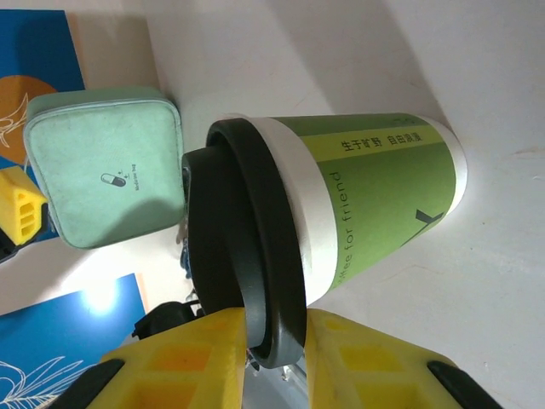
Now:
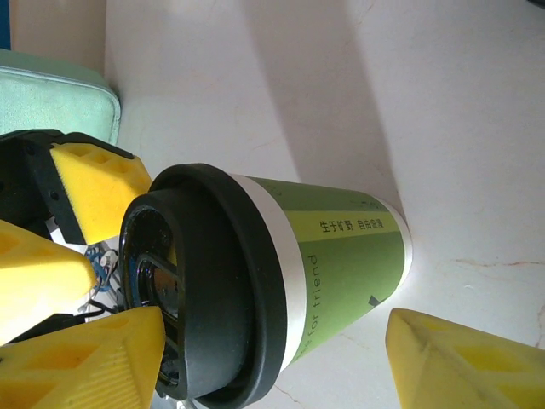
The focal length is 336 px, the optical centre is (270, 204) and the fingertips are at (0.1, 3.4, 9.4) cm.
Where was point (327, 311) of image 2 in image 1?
[363, 225]
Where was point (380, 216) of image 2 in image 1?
[417, 130]
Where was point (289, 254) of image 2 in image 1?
[305, 172]
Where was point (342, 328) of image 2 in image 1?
[395, 248]
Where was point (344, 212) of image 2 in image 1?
[371, 130]
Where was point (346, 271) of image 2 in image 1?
[377, 185]
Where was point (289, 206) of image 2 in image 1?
[306, 132]
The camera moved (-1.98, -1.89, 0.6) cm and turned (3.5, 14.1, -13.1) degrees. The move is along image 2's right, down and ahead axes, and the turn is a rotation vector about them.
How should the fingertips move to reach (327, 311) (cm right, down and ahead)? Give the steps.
Same point in image 1: (363, 225)
Lens distortion: small
Without the rotation = (363, 225) rotated by (-3.5, -14.1, 13.1) degrees = (270, 255)
Disparity in x = 270 − 327 = -57 px
Pixels from centre = 270 − 270 = 0 px
Depth = (focal length × move right − pixels from centre × move ahead) ÷ disparity = (336 × (-1.98) − 0 × 0.6) ÷ (-57) = (-665.28 − 0) ÷ (-57) = -665.28 ÷ (-57) = 11.7 cm
Right of the camera = (x − centre x) × depth ÷ focal length = (327 − 270) × 11.7 ÷ 336 = 2.0 cm
Down from the camera = (y − centre y) × depth ÷ focal length = (311 − 204) × 11.7 ÷ 336 = 3.7 cm
Offset = (right, down, depth) − fingertips = (2.0, 3.7, 11.7) − (0.1, 3.4, 9.4) = (1.9, 0.3, 2.3) cm
Between the fingers? no
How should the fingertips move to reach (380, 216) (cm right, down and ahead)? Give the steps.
Same point in image 1: (417, 130)
Lens distortion: small
Without the rotation = (417, 130) rotated by (-3.5, -14.1, 13.1) degrees = (336, 179)
Disparity in x = 336 − 380 = -44 px
Pixels from centre = 336 − 270 = 66 px
Depth = (focal length × move right − pixels from centre × move ahead) ÷ disparity = (336 × (-1.98) − 66 × 0.6) ÷ (-44) = (-665.28 − 39.6) ÷ (-44) = -704.88 ÷ (-44) = 16.0 cm
Right of the camera = (x − centre x) × depth ÷ focal length = (380 − 270) × 16.0 ÷ 336 = 5.2 cm
Down from the camera = (y − centre y) × depth ÷ focal length = (216 − 204) × 16.0 ÷ 336 = 0.6 cm
Offset = (right, down, depth) − fingertips = (5.2, 0.6, 16.0) − (0.1, 3.4, 9.4) = (5.1, -2.8, 6.6) cm
Between the fingers? no
